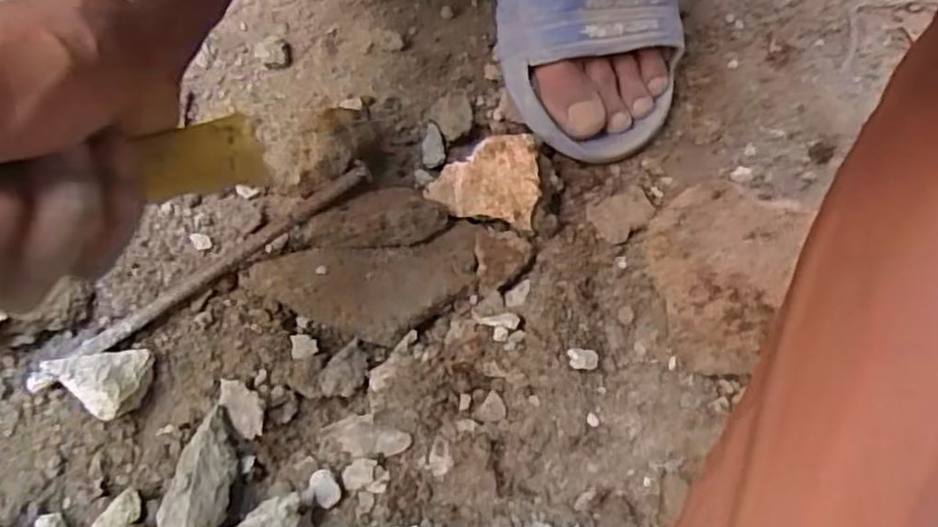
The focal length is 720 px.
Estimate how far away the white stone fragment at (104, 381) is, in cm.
35.3
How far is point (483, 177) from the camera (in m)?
0.393
